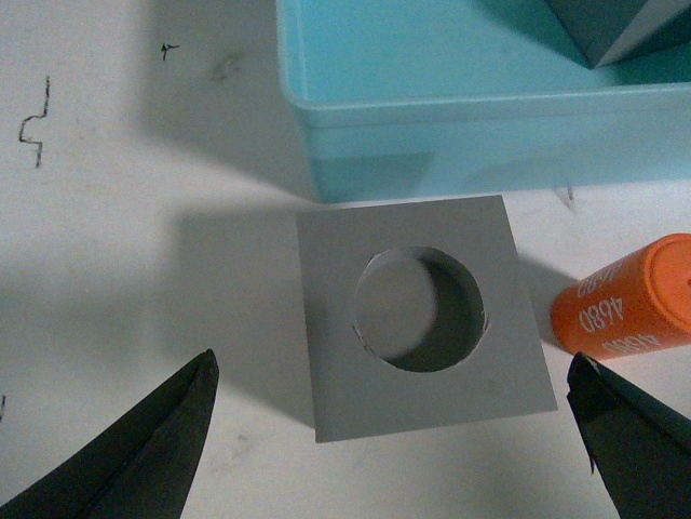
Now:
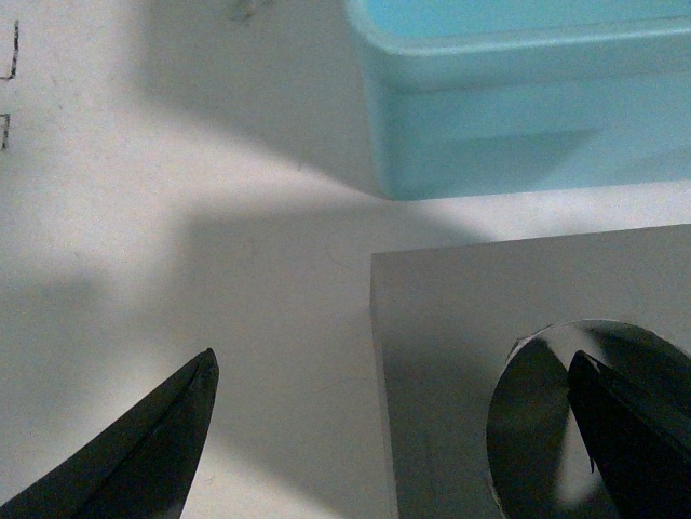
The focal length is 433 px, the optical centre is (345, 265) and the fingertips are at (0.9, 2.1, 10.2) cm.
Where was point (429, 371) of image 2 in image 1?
[325, 280]
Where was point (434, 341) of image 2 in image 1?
[328, 263]
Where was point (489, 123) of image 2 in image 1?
[371, 147]
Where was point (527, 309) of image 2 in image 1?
[378, 243]
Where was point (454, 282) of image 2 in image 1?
[340, 230]
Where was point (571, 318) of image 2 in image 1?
[401, 245]
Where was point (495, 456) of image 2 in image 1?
[362, 325]
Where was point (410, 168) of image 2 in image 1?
[328, 176]
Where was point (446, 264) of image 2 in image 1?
[336, 220]
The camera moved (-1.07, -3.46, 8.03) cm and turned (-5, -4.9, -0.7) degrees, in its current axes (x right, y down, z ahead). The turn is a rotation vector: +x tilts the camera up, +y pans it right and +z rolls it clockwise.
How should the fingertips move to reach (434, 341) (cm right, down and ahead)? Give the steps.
Same point in image 1: (328, 263)
Lens distortion: small
Without the rotation = (328, 263) rotated by (5, 4.9, 0.7) degrees = (365, 225)
Disparity in y = 225 - 341 = -116 px
Pixels from centre = 225 - 265 = -40 px
Depth = (focal length · move down - pixels from centre · move ahead) / disparity = (433 · (-3.46) - (-40) · 8.03) / (-116) = (-1498.18 - (-321.2)) / (-116) = -1176.98 / (-116) = 10.1 cm
Right of the camera = (x - centre x) · depth / focal length = (434 - 345) · 10.1 / 433 = 2.1 cm
Down from the camera = (y - centre y) · depth / focal length = (341 - 265) · 10.1 / 433 = 1.8 cm
From the fingertips = (right, down, depth) - fingertips = (2.1, 1.8, 10.1) - (0.9, 2.1, 10.2) = (1.2, -0.3, -0.1) cm
Between the fingers? yes
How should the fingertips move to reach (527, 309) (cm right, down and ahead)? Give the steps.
Same point in image 1: (378, 243)
Lens distortion: small
Without the rotation = (378, 243) rotated by (5, 4.9, 0.7) degrees = (417, 205)
Disparity in x = 417 - 527 = -110 px
Pixels from centre = 417 - 345 = 72 px
Depth = (focal length · move right - pixels from centre · move ahead) / disparity = (433 · (-1.07) - 72 · 8.03) / (-110) = (-463.31 - 578.16) / (-110) = -1041.47 / (-110) = 9.5 cm
Right of the camera = (x - centre x) · depth / focal length = (527 - 345) · 9.5 / 433 = 4.0 cm
Down from the camera = (y - centre y) · depth / focal length = (309 - 265) · 9.5 / 433 = 1.0 cm
From the fingertips = (right, down, depth) - fingertips = (4.0, 1.0, 9.5) - (0.9, 2.1, 10.2) = (3.1, -1.1, -0.7) cm
Between the fingers? maybe
